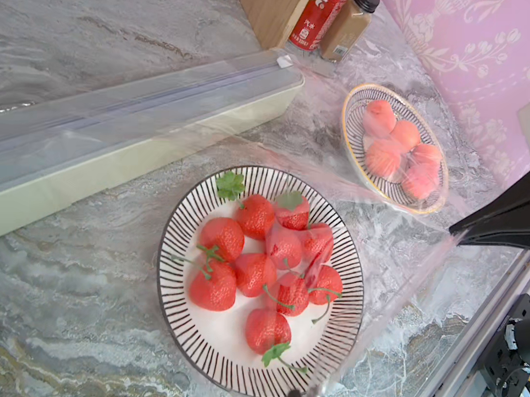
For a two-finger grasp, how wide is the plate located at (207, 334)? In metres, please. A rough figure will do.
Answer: 0.20 metres
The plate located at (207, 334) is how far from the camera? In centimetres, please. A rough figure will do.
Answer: 27 centimetres
